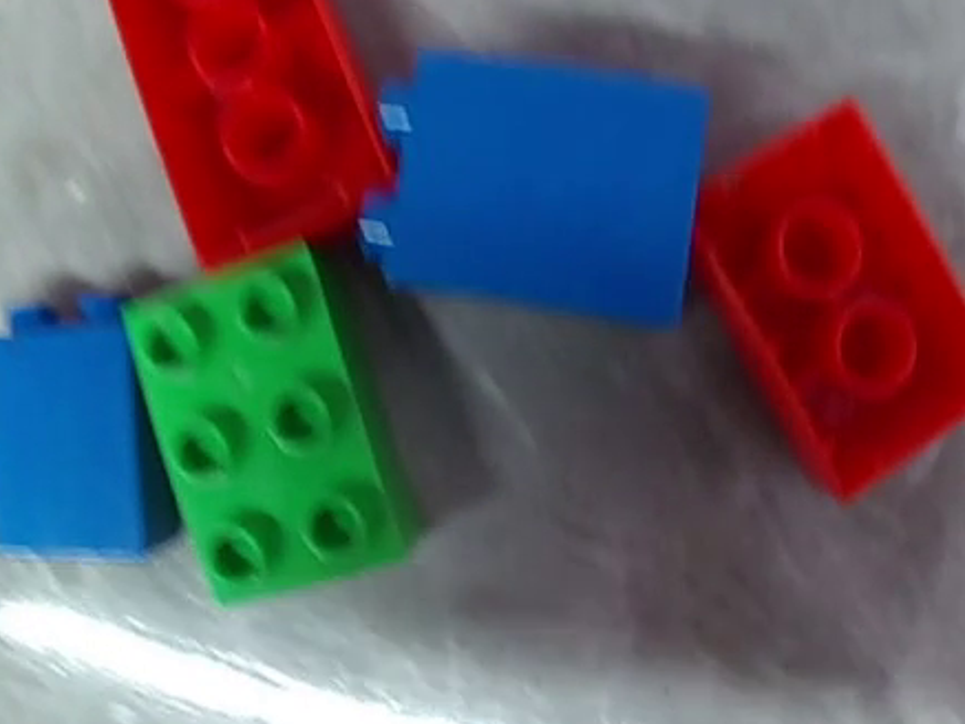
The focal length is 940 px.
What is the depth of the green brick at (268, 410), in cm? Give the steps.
Real size ~ 4.7 cm
Endpoints: (225, 271), (322, 581)
Apparent size = sqrt((322 - 225)**2 + (581 - 271)**2) = 325 px
Depth = focal length * real size / apparent size = 940 * 4.7 / 325 = 13.6 cm
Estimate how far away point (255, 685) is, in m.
0.158
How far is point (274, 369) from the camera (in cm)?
13.3
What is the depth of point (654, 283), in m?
0.115
